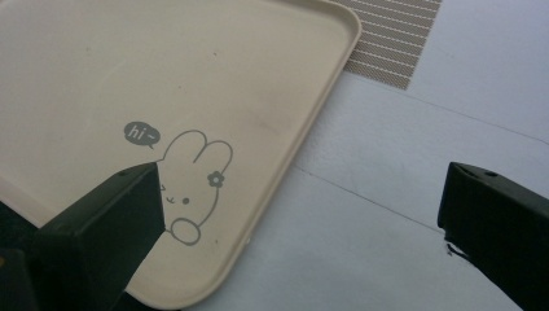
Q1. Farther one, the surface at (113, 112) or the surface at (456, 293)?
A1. surface at (113, 112)

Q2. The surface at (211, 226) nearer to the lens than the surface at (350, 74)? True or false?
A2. True.

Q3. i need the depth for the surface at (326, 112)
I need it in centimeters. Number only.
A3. 21.3

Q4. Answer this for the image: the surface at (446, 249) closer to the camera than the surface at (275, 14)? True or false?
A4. True.

